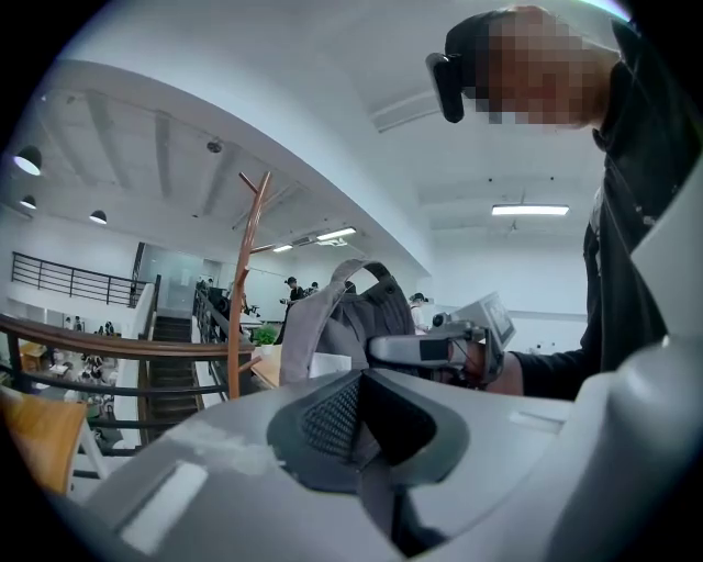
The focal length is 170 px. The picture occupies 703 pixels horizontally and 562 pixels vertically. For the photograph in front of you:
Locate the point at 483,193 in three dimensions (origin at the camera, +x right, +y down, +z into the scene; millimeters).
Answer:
(2326, -1623, 2339)

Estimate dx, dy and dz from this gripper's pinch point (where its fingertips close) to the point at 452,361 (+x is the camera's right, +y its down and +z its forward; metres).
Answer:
(0.106, 0.038, 0.058)

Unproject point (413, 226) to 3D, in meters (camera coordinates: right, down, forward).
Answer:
(0.925, -0.896, 2.463)

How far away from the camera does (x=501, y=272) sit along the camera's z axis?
2.970 m

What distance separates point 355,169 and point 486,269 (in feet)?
11.661

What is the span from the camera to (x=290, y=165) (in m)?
1.009

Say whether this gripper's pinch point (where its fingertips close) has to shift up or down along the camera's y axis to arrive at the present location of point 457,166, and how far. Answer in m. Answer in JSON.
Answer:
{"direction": "up", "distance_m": 1.875}

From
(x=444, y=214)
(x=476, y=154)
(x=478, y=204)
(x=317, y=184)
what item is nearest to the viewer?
(x=317, y=184)

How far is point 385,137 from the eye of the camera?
1710mm

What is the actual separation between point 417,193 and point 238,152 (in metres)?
3.396

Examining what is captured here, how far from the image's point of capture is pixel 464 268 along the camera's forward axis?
11.347 ft

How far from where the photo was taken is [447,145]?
5.681 feet

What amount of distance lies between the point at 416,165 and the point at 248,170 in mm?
3282

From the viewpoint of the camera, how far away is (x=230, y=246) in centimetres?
538.4

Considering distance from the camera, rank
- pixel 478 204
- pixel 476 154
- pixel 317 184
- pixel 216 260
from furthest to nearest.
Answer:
1. pixel 216 260
2. pixel 478 204
3. pixel 476 154
4. pixel 317 184

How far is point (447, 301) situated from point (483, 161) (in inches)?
113.21

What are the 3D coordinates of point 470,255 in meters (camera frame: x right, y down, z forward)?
(2.708, -0.662, 3.408)

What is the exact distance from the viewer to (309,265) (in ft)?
20.080

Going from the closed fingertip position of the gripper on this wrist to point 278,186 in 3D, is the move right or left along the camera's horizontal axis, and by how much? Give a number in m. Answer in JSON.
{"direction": "left", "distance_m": 1.674}

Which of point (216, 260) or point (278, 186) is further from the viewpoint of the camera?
point (216, 260)

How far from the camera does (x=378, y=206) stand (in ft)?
5.373

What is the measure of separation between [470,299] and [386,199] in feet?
9.909

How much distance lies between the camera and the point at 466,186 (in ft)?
7.648

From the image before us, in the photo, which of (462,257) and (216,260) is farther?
(216,260)

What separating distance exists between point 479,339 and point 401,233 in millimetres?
2107

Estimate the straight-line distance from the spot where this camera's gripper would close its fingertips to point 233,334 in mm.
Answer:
519

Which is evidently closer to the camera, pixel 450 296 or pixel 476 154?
pixel 476 154
